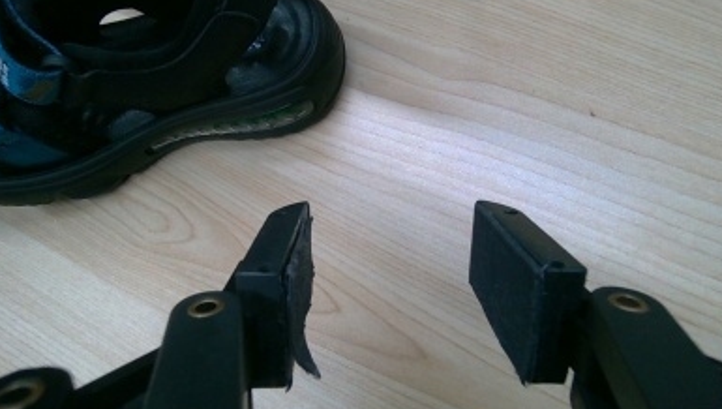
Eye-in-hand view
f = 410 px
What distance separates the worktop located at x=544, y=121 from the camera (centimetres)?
19.0 cm
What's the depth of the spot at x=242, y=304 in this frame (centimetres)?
7.1 cm
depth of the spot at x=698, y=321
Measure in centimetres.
15.9 cm
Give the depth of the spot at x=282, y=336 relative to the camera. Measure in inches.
2.9 in
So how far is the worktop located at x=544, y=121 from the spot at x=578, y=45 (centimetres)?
4.6 cm
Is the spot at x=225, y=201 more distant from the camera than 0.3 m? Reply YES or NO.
NO
